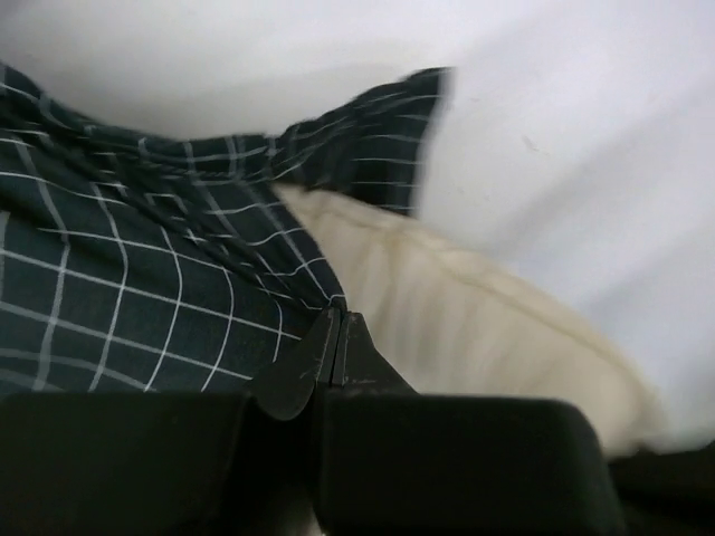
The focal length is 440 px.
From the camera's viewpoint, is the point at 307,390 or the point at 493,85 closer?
the point at 307,390

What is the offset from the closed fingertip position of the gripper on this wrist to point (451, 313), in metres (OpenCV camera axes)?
(0.061, 0.007, 0.093)

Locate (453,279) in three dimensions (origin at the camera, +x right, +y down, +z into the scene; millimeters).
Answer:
(56, 5, 248)

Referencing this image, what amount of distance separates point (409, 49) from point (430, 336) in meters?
0.22

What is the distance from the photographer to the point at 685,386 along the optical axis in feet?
1.33

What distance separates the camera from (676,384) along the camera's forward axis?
404 millimetres

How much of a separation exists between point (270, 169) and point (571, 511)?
26.7 cm

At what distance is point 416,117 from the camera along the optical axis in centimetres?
32.2

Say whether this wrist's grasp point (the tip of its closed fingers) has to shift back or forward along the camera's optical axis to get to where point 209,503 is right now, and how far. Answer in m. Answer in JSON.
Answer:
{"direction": "back", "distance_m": 0.116}

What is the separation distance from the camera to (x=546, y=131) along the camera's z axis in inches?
13.93

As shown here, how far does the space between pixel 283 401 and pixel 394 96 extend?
11.30 inches

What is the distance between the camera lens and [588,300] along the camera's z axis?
1.235 ft

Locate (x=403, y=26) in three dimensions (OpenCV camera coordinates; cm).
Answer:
(3.7, -18.5, 32.3)

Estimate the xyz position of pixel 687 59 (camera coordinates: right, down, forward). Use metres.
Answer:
(0.295, -0.187, 0.375)

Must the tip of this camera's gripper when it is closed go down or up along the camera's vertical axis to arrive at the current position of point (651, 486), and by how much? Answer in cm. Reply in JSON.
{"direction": "down", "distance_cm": 5.6}

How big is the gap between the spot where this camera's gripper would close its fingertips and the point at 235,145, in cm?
16.3

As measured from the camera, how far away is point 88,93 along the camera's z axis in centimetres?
28.5

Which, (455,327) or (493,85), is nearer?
(455,327)

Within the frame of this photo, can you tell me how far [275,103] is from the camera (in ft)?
1.01

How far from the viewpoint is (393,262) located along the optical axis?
0.833ft

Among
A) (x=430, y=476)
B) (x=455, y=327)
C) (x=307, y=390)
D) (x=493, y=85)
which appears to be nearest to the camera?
(x=430, y=476)

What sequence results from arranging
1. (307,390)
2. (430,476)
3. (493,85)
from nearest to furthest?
1. (430,476)
2. (307,390)
3. (493,85)

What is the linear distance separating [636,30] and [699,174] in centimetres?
14.2

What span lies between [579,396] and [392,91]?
0.24 m

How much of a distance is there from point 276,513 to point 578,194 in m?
0.38

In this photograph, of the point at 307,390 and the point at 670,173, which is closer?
the point at 307,390

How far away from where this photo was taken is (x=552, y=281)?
367 mm
